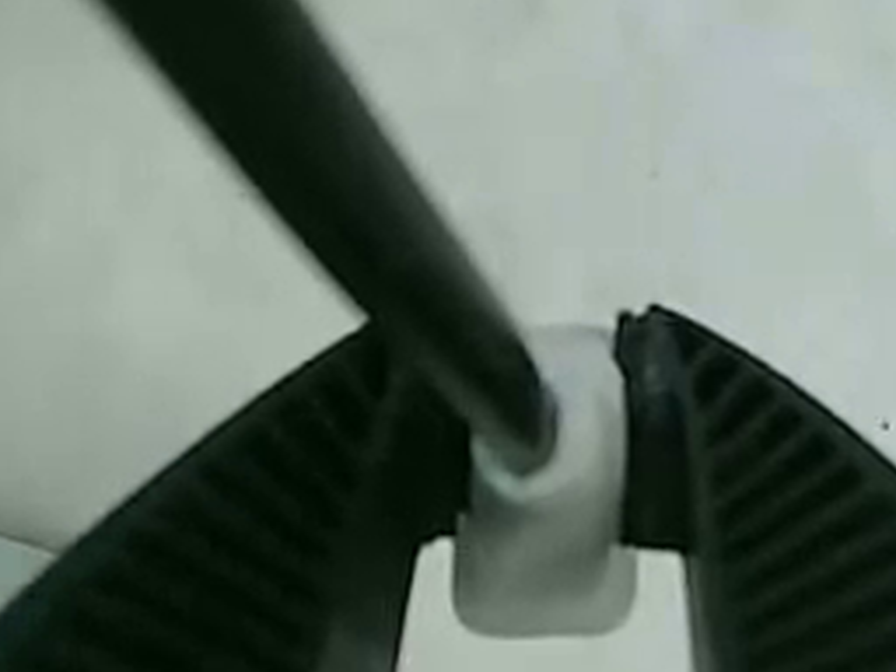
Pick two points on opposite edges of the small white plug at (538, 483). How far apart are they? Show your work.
True size ≈ 1.2 cm
Edge pixels: (470, 483), (624, 483)
Apparent size = 624 − 470 = 154 px
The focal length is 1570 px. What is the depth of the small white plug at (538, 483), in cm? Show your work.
Depth = focal length × true size / apparent size = 1570 × 1.2 / 154 = 12.2 cm
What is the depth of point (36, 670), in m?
0.089
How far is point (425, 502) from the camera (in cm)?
11.8
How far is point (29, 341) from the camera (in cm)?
22.0
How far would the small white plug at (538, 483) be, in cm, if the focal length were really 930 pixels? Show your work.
Depth = focal length × true size / apparent size = 930 × 1.2 / 154 = 7.2 cm
